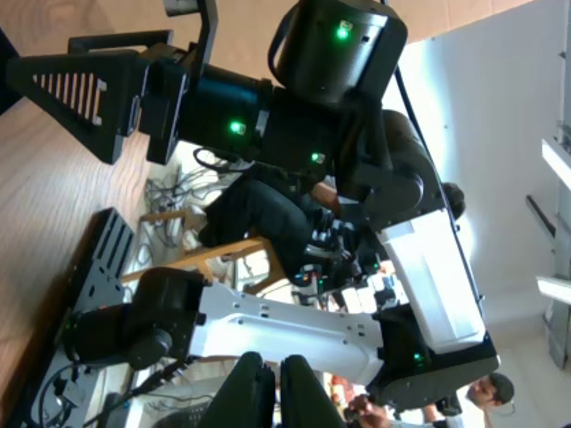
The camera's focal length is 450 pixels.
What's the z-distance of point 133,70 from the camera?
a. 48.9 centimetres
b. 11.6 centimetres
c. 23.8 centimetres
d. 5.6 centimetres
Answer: c.
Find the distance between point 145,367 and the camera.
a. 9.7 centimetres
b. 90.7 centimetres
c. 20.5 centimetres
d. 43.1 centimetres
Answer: d.
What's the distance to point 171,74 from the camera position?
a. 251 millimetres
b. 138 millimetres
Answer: a.
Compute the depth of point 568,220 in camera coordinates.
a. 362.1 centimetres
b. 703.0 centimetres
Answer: a.
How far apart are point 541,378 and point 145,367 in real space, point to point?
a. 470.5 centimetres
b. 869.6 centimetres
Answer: a.
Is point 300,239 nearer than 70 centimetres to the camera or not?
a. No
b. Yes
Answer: a.
